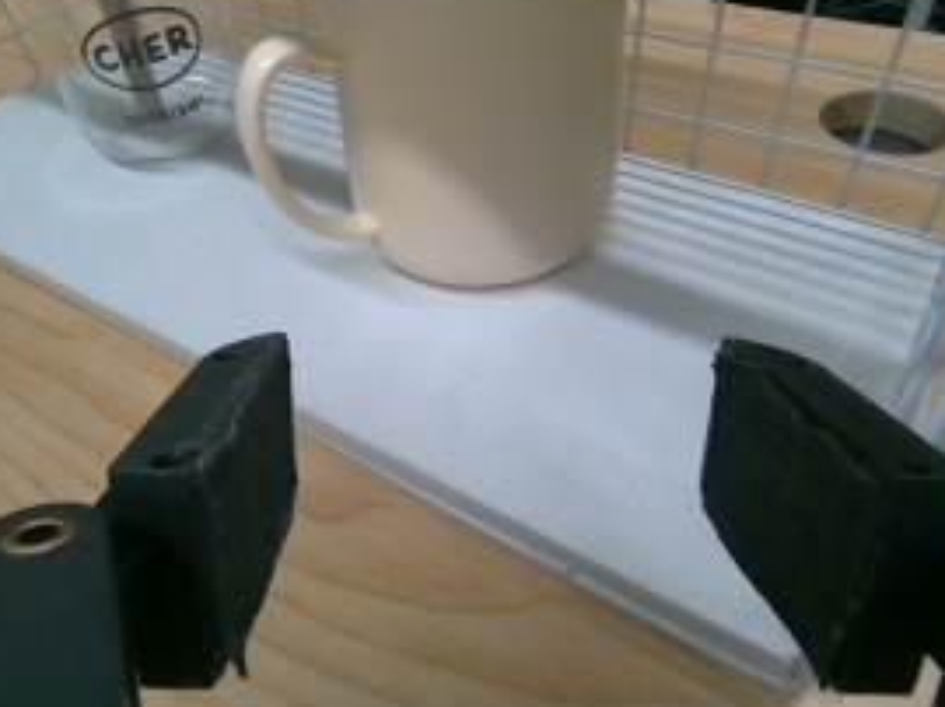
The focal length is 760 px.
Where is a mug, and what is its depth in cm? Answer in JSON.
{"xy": [470, 47], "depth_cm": 17.9}
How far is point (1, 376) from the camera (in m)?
0.26
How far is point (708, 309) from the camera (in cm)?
22.0
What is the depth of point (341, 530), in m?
0.20
